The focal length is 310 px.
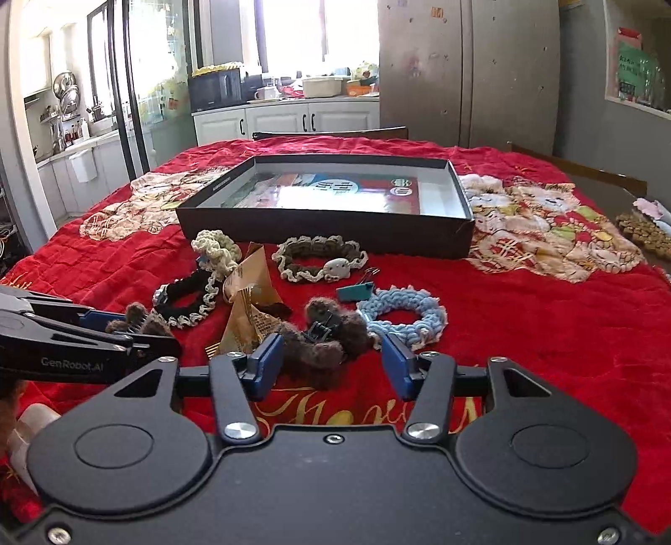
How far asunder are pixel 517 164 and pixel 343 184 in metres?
0.40

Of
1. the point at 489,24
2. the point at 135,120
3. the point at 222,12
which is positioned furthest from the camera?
the point at 222,12

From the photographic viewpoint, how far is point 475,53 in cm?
108.4

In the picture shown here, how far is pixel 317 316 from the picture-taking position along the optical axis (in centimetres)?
19.3

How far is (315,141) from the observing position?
2.241ft

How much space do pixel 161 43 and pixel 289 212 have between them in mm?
2334

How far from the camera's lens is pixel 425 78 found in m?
1.22

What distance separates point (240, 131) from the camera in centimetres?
193.1

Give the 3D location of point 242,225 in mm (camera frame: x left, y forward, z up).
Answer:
(95, 315, 40)

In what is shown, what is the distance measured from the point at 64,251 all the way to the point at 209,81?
77.15 inches

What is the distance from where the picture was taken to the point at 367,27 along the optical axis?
1.74 meters

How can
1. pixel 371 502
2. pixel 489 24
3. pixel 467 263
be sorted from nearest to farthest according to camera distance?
pixel 371 502 < pixel 467 263 < pixel 489 24

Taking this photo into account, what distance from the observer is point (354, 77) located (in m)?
1.77

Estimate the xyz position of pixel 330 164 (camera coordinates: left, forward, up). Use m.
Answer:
(0.004, 0.475, 0.156)

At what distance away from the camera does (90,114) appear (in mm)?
2510

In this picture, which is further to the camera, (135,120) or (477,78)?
(135,120)

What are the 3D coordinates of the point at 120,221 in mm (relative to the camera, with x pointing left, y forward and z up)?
(341, 414, 68)

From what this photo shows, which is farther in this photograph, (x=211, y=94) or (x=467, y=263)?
(x=211, y=94)

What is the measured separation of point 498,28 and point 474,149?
3.311ft

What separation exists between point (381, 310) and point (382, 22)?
1.46 metres

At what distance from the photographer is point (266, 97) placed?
187.1cm

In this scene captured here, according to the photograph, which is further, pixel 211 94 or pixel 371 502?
pixel 211 94

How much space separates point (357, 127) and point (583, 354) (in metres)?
1.82
